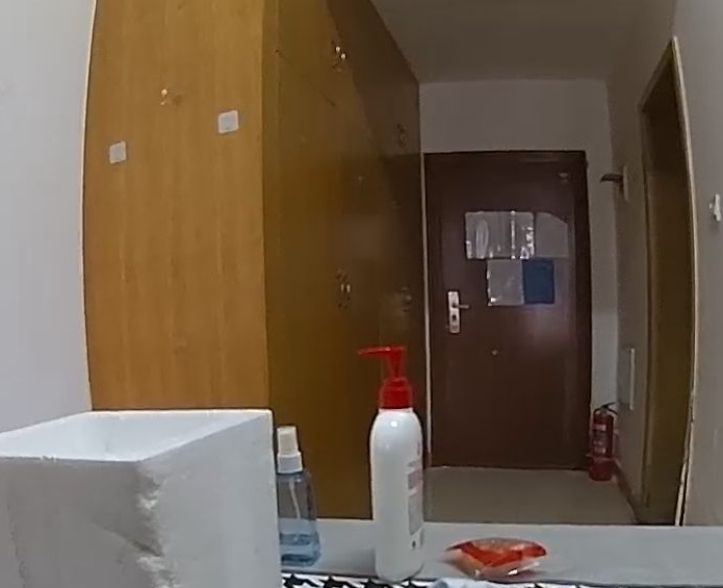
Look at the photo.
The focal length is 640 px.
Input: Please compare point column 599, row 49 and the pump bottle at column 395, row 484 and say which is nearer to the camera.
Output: the pump bottle at column 395, row 484
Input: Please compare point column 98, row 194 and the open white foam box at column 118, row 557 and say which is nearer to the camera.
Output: the open white foam box at column 118, row 557
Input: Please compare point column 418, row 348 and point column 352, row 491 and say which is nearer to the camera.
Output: point column 352, row 491
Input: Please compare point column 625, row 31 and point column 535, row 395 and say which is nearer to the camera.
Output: point column 625, row 31
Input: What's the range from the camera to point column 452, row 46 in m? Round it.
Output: 3.6 m
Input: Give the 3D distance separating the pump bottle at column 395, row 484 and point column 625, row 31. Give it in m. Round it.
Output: 3.3 m
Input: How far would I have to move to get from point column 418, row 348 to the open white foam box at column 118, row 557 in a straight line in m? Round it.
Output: 3.6 m
